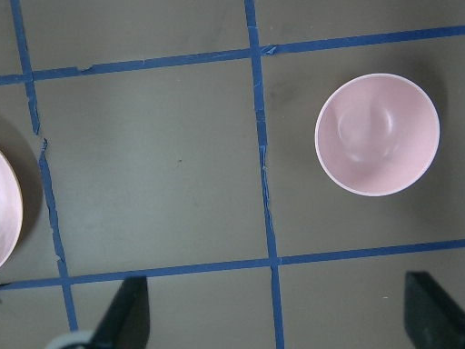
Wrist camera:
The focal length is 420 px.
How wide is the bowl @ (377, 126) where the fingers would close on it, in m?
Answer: ~0.116 metres
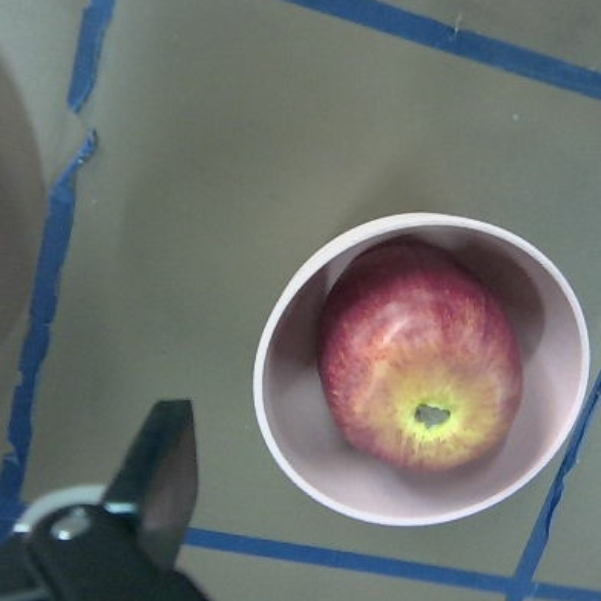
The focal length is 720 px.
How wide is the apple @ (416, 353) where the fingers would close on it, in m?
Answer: ~0.068 metres
